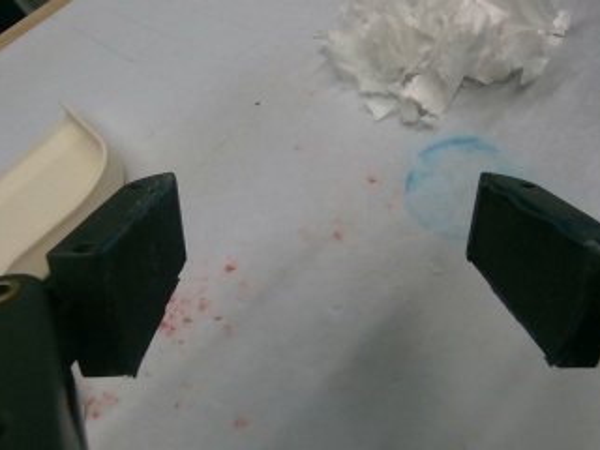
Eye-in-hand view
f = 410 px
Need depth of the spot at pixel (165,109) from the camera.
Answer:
around 23.7 cm
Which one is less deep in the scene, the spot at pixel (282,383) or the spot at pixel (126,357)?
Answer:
the spot at pixel (126,357)
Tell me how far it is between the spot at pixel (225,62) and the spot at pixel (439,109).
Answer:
around 13.5 cm
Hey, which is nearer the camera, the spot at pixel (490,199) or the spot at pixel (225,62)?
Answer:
the spot at pixel (490,199)
